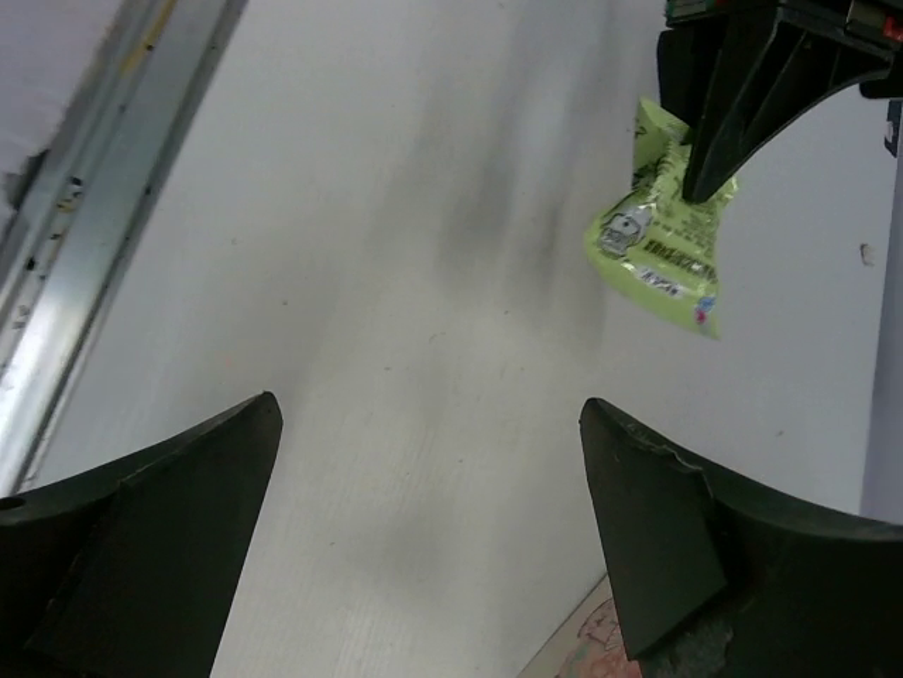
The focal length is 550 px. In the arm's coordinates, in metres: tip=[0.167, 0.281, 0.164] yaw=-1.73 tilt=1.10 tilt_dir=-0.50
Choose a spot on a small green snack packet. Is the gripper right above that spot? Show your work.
Small green snack packet: at (651, 246)
Spot straight below the gripper: (273, 405)
Error right in the image: about 0.121 m
Error up in the image: about 0.070 m
Image right, in the arm's axes = (cos(yaw), sin(yaw)) = (cos(-1.73), sin(-1.73)) = (-0.159, -0.987)
Image up, in the arm's axes = (-sin(yaw), cos(yaw)) = (0.987, -0.159)
Move = error right * image right + error up * image up = 0.121 * (-0.159, -0.987) + 0.070 * (0.987, -0.159) = (0.050, -0.131) m
New position = tip + move = (0.167, 0.281) + (0.050, -0.131) = (0.217, 0.150) m
Length of the move = sqrt(0.050^2 + (-0.131)^2) = 0.140 m
Lined up (within 0.02 m)? 0.140 >= 0.02, so no
